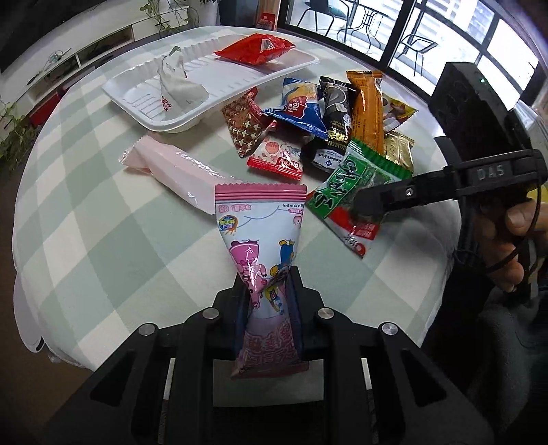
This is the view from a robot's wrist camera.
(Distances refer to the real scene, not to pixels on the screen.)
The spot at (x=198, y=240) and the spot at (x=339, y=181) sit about 0.12 m from each other.
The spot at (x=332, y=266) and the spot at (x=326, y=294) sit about 0.02 m from each other.
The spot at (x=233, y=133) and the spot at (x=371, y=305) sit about 0.20 m from each other.
